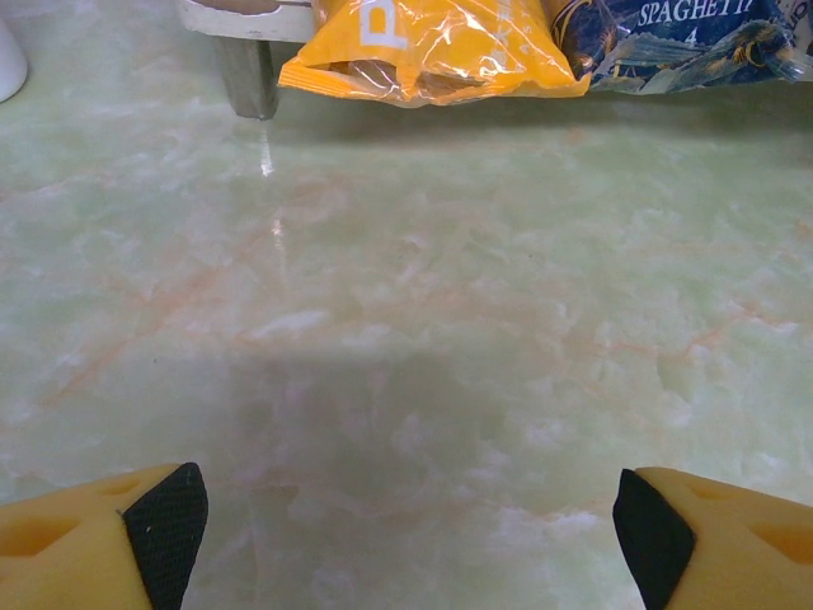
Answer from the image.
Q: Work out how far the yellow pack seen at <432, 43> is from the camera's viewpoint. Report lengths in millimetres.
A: 143 millimeters.
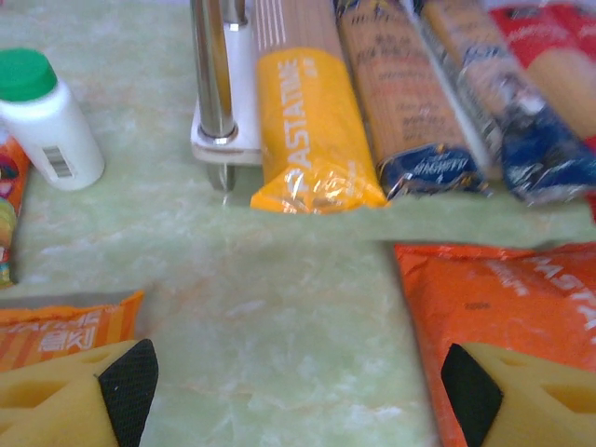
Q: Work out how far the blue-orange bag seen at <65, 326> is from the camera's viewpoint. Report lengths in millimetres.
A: 215 millimeters.
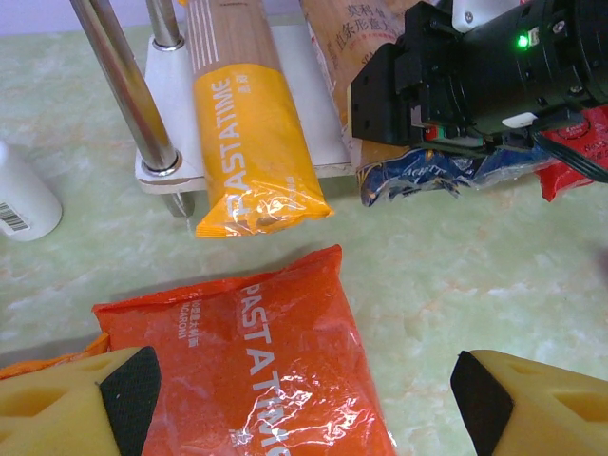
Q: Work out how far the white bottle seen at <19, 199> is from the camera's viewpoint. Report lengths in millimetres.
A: 286 millimeters.
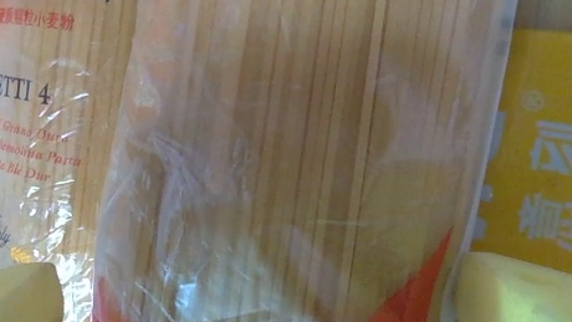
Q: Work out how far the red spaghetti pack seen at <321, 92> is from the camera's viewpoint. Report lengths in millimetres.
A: 89 millimeters.
